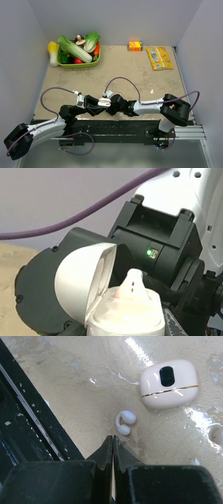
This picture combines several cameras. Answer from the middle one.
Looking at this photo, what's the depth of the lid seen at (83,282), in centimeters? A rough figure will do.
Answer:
10 cm
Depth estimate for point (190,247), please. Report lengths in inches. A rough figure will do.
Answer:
10 in
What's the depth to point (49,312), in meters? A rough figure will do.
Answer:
0.17 m
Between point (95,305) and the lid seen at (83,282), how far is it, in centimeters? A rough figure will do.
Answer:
1 cm
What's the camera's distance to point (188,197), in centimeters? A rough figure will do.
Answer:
26 cm
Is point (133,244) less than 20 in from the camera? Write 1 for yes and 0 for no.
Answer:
1
